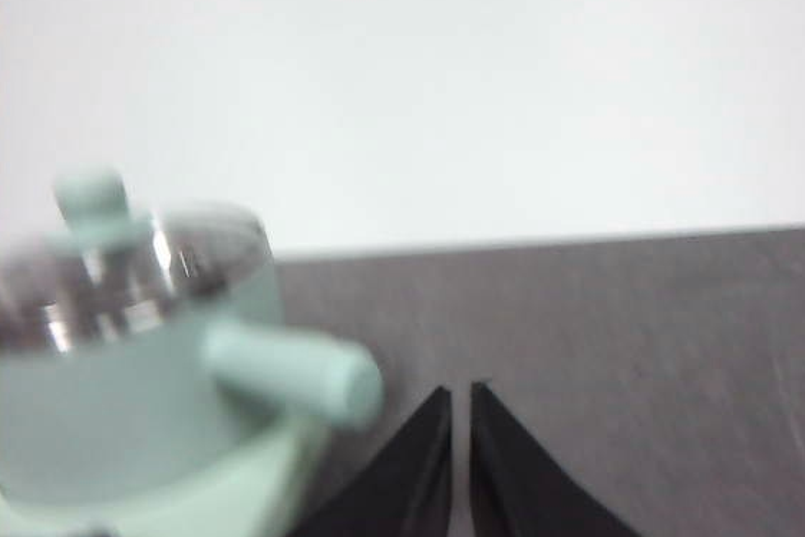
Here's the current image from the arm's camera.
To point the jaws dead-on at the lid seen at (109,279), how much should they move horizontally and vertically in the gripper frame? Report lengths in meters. left by 0.19 meters and down by 0.07 meters
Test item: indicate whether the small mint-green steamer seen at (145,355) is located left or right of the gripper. left
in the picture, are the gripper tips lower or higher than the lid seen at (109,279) lower
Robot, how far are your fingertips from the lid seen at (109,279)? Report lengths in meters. 0.29 meters
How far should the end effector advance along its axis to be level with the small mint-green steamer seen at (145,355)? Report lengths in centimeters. 14 centimeters
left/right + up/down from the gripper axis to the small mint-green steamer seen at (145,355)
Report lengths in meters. left by 0.14 meters and down by 0.07 meters
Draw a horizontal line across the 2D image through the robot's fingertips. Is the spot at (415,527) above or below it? below
